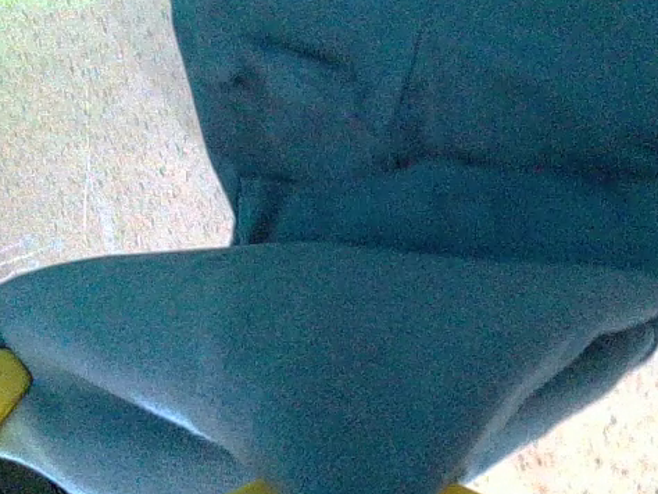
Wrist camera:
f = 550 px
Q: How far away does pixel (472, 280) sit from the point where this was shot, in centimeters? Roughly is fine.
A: 13 cm.
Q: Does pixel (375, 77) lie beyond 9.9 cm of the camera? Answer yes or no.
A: Yes.
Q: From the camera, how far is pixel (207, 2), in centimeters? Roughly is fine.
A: 26 cm.
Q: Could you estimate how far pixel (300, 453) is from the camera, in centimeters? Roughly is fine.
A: 8 cm.
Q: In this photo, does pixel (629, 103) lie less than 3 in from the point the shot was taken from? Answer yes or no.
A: No.
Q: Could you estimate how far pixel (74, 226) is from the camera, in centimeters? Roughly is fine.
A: 45 cm.
